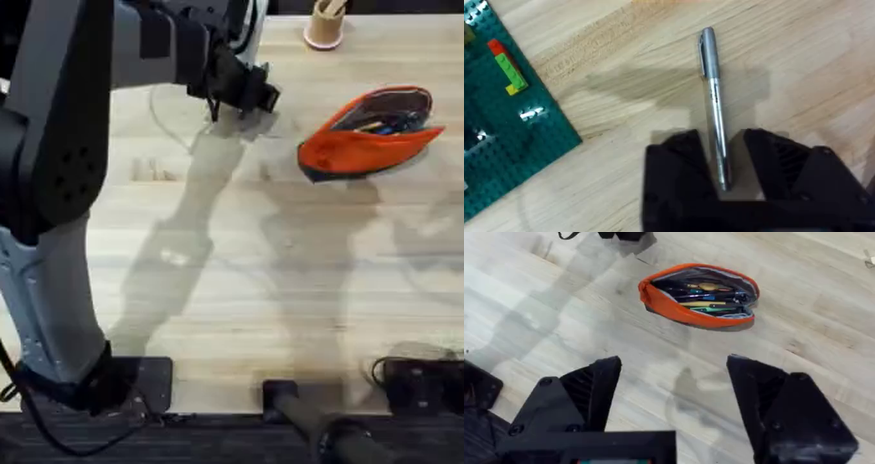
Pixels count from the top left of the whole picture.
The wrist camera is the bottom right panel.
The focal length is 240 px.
Q1. Not the length, the width: how wide is the bag at (x=701, y=295)? (Unit: m) Reply in plain English.
A1. The real-world width of the bag at (x=701, y=295) is close to 0.115 metres.

Q2. What's the physical length of the bag at (x=701, y=295)? (Unit: m) Reply in plain English.
A2. The span of the bag at (x=701, y=295) along its longest direction is 0.237 metres.

